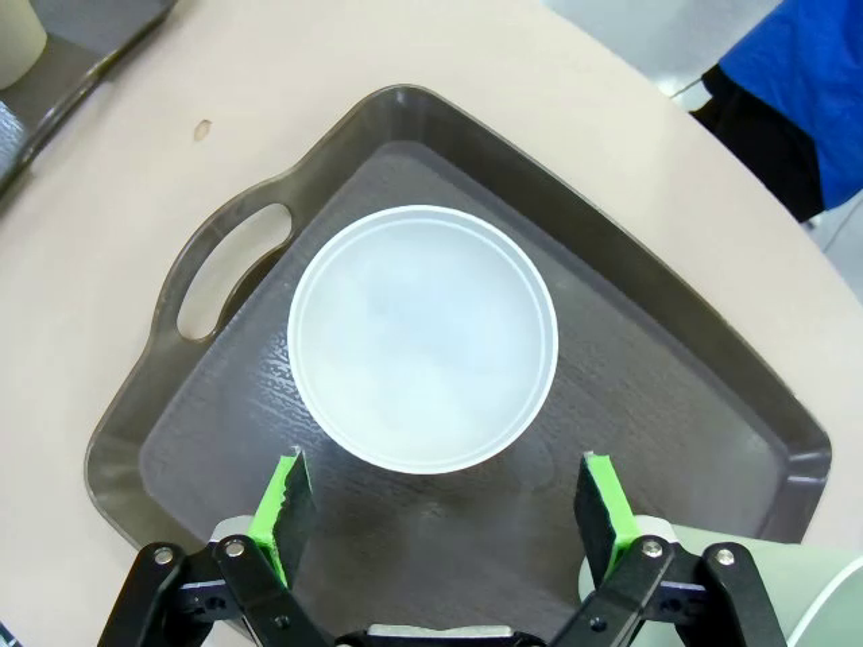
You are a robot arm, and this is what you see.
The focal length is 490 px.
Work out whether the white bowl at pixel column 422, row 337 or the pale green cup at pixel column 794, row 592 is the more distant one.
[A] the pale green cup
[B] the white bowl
B
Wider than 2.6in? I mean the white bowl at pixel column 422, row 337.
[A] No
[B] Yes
B
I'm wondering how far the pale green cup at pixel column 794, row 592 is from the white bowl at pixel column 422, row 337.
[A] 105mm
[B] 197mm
B
